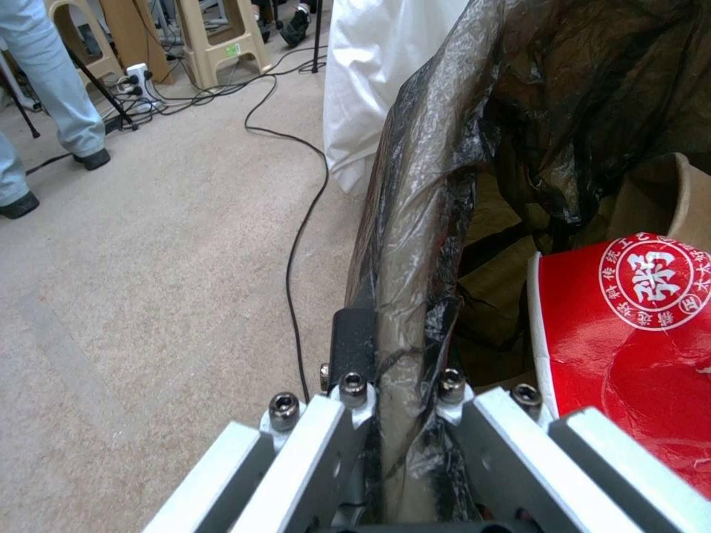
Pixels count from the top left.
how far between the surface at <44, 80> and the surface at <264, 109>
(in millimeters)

Best guess: 729 millimeters.

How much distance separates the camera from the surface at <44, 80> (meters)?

Roughly 1.215 meters from the viewpoint.

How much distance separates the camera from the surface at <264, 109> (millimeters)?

Roughly 1324 millimeters.

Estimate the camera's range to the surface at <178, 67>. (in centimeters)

I'd say 195.4 centimeters.

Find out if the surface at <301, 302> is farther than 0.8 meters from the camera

No.

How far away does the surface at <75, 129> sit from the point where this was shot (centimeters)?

The camera is 124.9 centimeters from the surface at <75, 129>.

